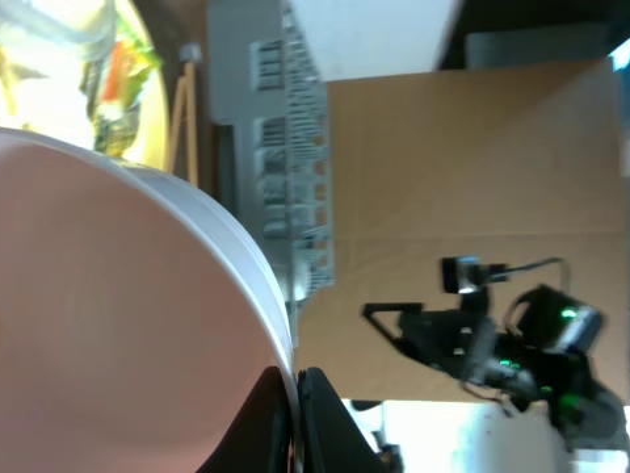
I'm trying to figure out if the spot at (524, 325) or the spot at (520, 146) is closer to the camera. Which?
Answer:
spot at (524, 325)
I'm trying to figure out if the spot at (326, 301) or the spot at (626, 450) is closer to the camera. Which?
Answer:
spot at (626, 450)
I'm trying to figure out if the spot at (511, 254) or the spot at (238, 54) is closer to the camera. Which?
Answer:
spot at (238, 54)
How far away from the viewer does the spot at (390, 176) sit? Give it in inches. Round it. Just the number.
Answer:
43
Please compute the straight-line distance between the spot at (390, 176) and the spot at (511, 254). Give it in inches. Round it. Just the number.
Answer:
13
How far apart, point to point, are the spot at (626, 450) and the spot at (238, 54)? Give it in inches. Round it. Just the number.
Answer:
25
